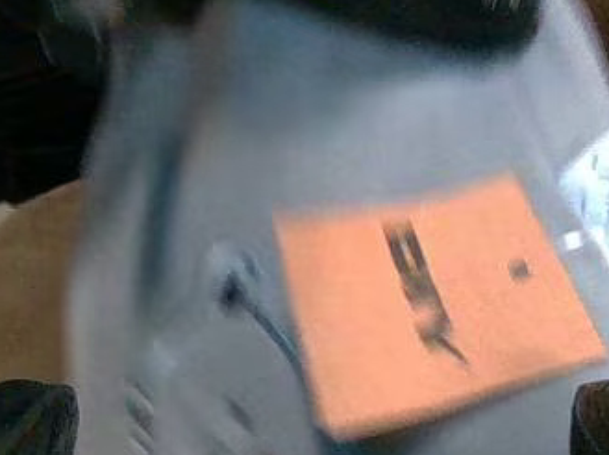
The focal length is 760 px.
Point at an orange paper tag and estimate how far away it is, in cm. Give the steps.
Pixel: (439, 302)
Edge pixels: (300, 332), (565, 272)
Size in pixels = sqrt((565 - 300)^2 + (332 - 272)^2) = 272 px
True size ≈ 4.8 cm
Distance = focal length * true size / size in pixels = 760 * 4.8 / 272 = 13.4 cm
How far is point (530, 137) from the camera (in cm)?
15.3
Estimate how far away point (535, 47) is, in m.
0.161
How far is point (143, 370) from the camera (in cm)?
21.3
